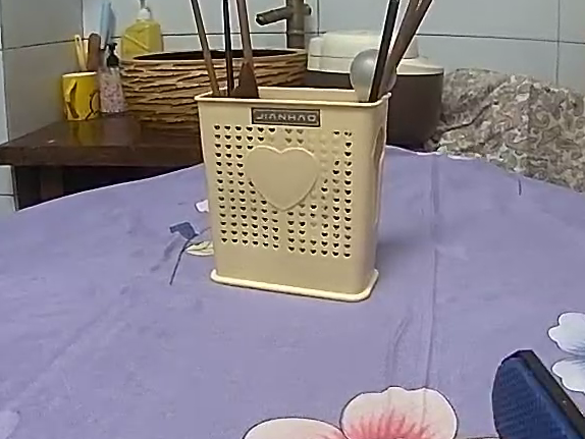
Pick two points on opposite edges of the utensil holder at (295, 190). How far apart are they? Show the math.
Real size ~ 13.5 cm
Edges: (208, 193), (379, 195)
Apparent size = sqrt((379 - 208)**2 + (195 - 193)**2) = 171 px
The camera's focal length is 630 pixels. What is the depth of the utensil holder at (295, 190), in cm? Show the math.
Distance from the camera = focal length * real size / apparent size = 630 * 13.5 / 171 = 49.7 cm
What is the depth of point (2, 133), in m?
1.203
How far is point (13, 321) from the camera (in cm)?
44.9
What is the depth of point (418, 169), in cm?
79.4
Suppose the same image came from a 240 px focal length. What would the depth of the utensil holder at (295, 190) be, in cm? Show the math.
Distance from the camera = focal length * real size / apparent size = 240 * 13.5 / 171 = 18.9 cm
